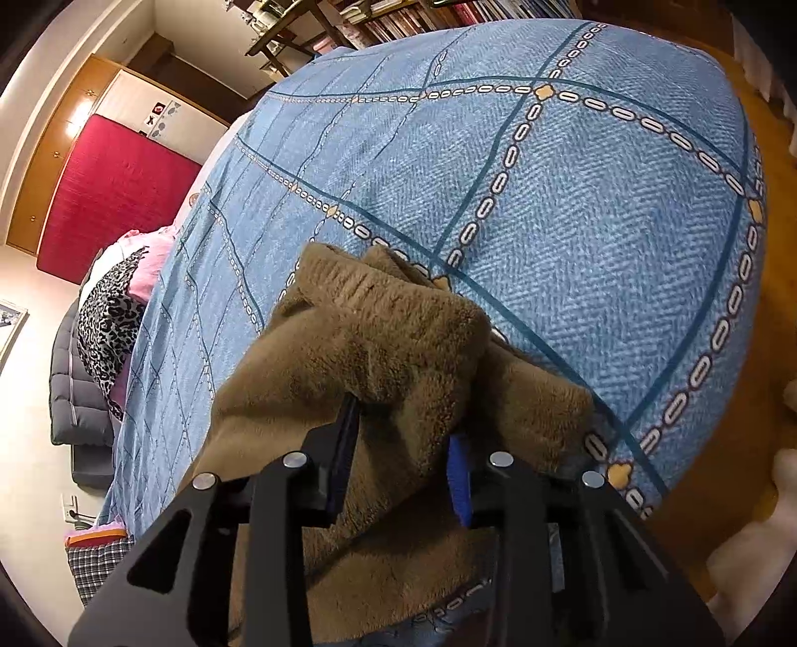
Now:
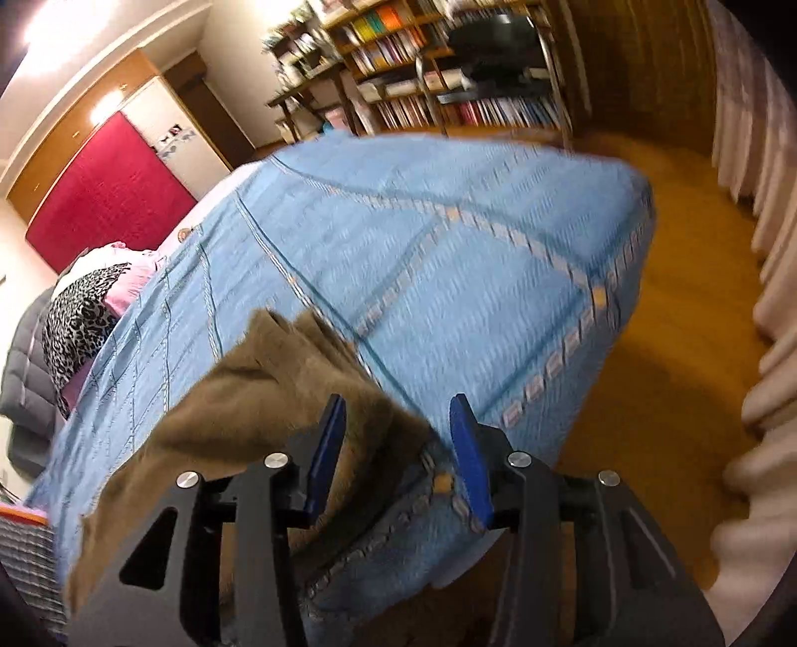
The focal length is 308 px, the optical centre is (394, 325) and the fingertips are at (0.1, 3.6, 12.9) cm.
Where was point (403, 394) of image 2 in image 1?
[547, 352]
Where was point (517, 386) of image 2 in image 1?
[702, 334]
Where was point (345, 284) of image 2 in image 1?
[413, 199]
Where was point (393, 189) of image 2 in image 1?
[438, 80]
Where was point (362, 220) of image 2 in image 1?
[407, 120]
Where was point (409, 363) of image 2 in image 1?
[548, 303]
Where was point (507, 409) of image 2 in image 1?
[696, 368]
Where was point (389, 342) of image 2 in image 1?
[504, 273]
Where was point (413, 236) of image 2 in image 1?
[494, 124]
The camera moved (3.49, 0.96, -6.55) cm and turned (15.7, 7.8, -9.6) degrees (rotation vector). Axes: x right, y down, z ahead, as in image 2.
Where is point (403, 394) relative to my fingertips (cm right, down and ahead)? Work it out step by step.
In image 1: (547, 352)
Lens distortion: too large to triangulate
Estimated depth ≈ 17.3 cm
Right of the camera = (x - centre x) * depth / focal length = (403 - 394) * 17.3 / 308 = 0.5 cm
Down from the camera = (y - centre y) * depth / focal length = (394 - 325) * 17.3 / 308 = 3.9 cm
Offset = (right, down, depth) - fingertips = (0.5, 3.9, 17.3) - (0.1, 3.6, 12.9) = (0.4, 0.3, 4.4) cm
Between the fingers? no
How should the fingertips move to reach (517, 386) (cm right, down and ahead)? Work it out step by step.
In image 1: (702, 334)
Lens distortion: too large to triangulate
Estimated depth ≈ 13.8 cm
Right of the camera ≈ 5.9 cm
Down from the camera ≈ 2.9 cm
Offset = (right, down, depth) - fingertips = (5.9, 2.9, 13.8) - (0.1, 3.6, 12.9) = (5.8, -0.7, 0.9) cm
Between the fingers? no
